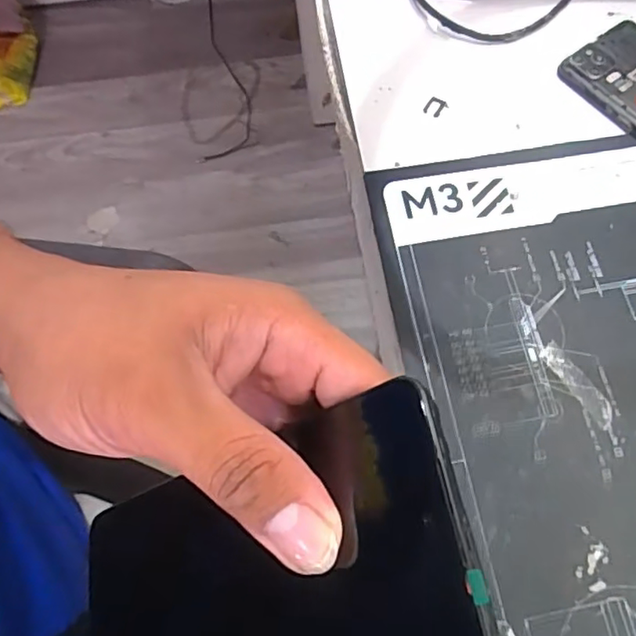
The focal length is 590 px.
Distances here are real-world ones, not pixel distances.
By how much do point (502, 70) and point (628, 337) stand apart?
195mm

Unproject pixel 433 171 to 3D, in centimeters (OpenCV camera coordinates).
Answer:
(7.1, -9.0, 34.2)

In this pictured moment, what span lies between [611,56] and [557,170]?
0.321 feet

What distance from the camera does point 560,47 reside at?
0.377m

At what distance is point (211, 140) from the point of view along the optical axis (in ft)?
4.577

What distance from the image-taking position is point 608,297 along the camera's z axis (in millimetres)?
309

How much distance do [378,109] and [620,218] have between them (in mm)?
166

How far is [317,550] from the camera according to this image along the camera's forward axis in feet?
0.526

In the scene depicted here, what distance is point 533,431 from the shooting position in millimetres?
285

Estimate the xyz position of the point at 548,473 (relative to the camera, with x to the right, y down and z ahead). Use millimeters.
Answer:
(113, 74, 279)

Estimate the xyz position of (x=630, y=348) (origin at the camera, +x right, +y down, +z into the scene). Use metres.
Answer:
(0.166, 0.015, 0.296)

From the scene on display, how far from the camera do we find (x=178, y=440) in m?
0.158

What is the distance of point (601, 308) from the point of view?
307 millimetres

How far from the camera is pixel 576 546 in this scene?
26.6cm

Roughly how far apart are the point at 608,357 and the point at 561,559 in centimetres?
10.2

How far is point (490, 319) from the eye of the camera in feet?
1.006

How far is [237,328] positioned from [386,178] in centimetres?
19.9
